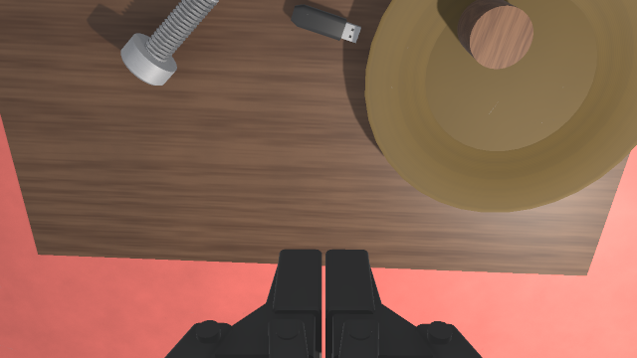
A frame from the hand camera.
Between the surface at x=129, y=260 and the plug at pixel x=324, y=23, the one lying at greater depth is the surface at x=129, y=260.
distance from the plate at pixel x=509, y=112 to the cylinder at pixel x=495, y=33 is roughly 87 millimetres
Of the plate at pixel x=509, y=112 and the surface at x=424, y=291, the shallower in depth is the plate at pixel x=509, y=112.
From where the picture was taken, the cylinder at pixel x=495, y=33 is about 348 millimetres away.
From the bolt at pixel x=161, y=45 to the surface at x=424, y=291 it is 330 millimetres.
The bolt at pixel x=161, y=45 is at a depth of 370 millimetres.
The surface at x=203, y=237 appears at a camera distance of 480 millimetres.
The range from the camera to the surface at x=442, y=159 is 427 millimetres.
